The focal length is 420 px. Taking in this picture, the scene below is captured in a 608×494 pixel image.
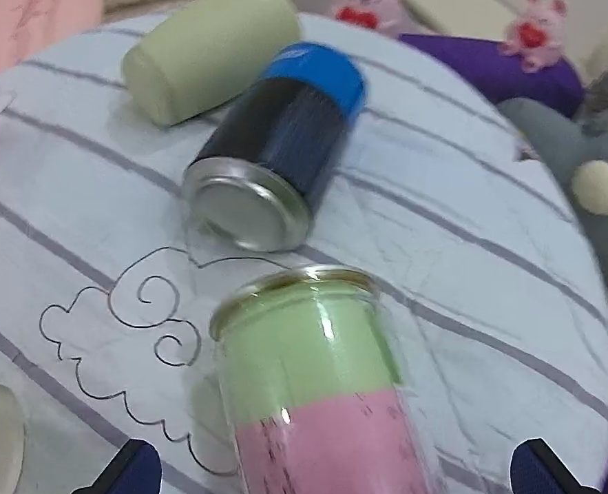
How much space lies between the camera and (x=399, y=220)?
0.234 metres

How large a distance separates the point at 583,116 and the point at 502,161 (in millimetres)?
642

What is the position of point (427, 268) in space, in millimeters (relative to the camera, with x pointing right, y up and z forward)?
(65, -10, 217)

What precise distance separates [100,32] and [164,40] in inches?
7.42

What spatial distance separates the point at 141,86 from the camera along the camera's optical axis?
247 mm

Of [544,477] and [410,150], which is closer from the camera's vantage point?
[544,477]

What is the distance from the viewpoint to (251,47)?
251 mm

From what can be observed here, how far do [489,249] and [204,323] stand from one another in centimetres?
16.0

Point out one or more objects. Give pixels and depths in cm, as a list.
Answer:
- pink-green cup (343,454): 10.4 cm
- blue can (284,142): 18.5 cm
- round table (19,225): 21.7 cm

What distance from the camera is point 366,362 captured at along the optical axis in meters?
0.122

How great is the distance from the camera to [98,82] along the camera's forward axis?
0.297m

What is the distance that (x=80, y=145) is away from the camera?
0.255 meters

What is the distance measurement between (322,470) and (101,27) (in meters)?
0.437

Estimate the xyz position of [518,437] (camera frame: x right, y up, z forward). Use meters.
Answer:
(0.101, -0.086, 0.165)

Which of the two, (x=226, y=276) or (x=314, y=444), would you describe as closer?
(x=314, y=444)

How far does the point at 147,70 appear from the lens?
9.05 inches

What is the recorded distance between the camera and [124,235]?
0.710ft

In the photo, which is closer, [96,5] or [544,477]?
[544,477]
